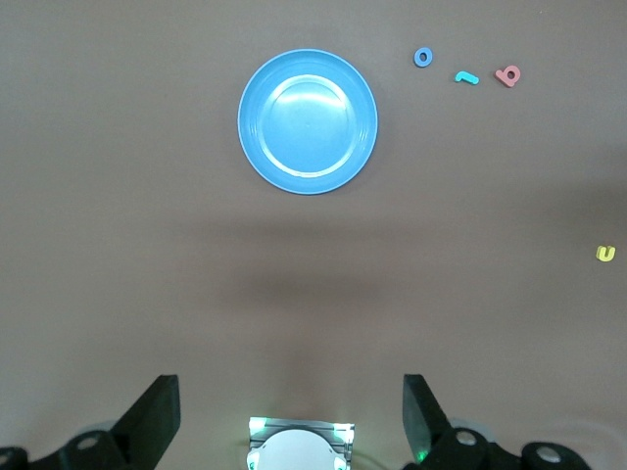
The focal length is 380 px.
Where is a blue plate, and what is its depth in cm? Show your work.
Pixel: (308, 108)
Edges: (257, 70), (358, 172)
Apparent size = √((358 − 257)² + (172 − 70)²) = 144 px
Real size ≈ 19.9 cm
Distance from the camera = focal length × real size / apparent size = 380 × 19.9 / 144 = 52.5 cm
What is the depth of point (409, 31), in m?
0.523
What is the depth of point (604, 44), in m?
0.526
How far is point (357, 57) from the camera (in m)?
0.533
